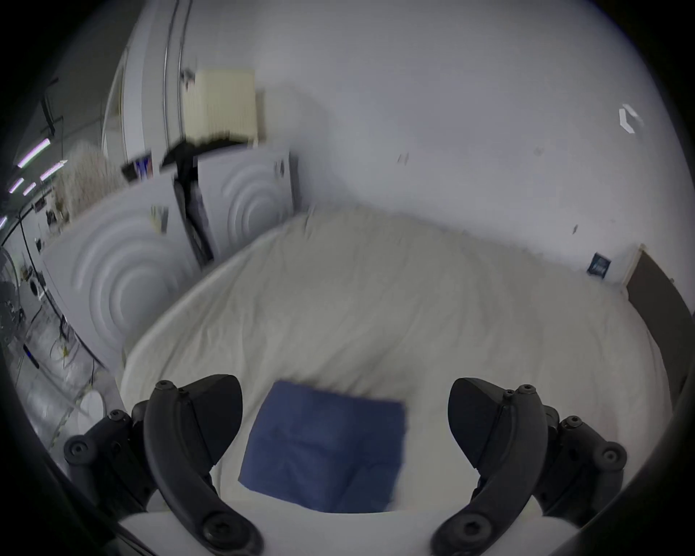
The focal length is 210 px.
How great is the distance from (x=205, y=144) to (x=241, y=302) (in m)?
0.73

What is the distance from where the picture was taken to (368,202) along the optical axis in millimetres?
1073

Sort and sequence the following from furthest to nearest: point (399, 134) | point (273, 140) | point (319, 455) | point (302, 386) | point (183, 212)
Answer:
point (273, 140)
point (399, 134)
point (183, 212)
point (302, 386)
point (319, 455)

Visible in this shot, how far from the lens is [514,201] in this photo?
2.338 ft

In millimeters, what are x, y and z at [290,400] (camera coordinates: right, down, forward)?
(-84, 180, 262)

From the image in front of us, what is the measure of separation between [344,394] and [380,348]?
114 millimetres

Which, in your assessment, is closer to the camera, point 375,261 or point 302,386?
point 302,386

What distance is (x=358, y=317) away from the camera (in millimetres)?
435

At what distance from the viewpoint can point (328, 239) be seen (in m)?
0.71

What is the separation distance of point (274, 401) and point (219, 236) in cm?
73.8

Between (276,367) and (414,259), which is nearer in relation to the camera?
(276,367)

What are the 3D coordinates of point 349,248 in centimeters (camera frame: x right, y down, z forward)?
(0.6, -9.8, 66.1)

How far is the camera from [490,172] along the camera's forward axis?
0.70 m

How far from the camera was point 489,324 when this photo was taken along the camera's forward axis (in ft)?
1.33

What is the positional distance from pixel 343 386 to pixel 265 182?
3.127 feet

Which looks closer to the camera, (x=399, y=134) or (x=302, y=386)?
(x=302, y=386)

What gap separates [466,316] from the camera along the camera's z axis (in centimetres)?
43.1

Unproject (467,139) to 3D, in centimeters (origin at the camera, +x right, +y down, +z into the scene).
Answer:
(52.9, -61.8, 67.1)

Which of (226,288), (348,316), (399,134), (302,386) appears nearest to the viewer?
(302,386)

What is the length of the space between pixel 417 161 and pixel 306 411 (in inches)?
40.38

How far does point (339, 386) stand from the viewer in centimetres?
31.7

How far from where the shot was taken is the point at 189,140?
66.8 centimetres

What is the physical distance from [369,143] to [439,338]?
94.5 cm
